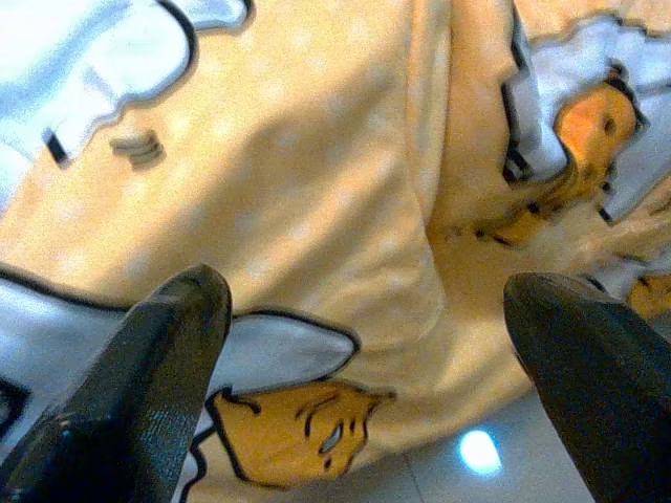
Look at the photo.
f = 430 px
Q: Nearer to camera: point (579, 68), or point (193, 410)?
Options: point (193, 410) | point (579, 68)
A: point (193, 410)
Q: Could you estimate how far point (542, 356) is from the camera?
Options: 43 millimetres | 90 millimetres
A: 90 millimetres
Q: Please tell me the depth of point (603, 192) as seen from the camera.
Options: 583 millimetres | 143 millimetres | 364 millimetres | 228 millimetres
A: 364 millimetres
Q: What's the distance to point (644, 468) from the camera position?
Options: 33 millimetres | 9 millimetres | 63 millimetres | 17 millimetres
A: 63 millimetres
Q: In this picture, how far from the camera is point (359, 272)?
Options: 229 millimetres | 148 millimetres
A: 229 millimetres
